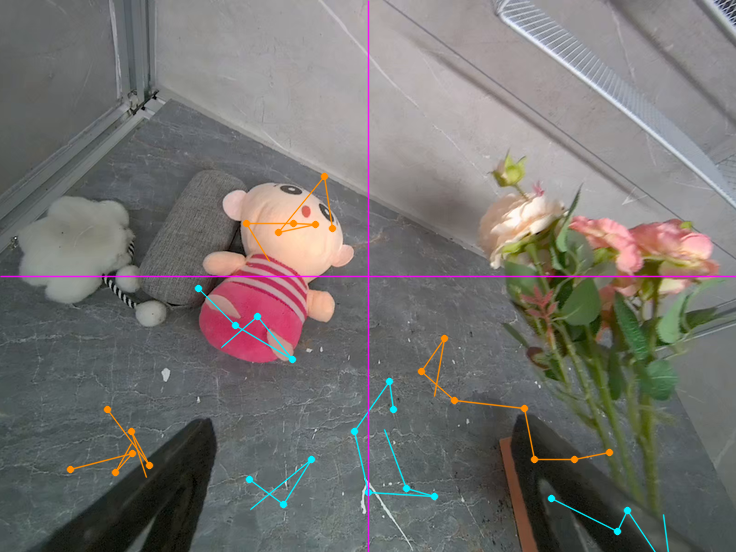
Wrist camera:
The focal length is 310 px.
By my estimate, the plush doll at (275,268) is 28.7cm from the camera.
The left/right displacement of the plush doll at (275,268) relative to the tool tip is 8.1cm left.
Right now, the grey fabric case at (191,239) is 27.4cm from the gripper tips.
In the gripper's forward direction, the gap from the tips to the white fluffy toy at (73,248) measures 16.8cm.
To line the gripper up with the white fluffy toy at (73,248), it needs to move 23.7cm left.
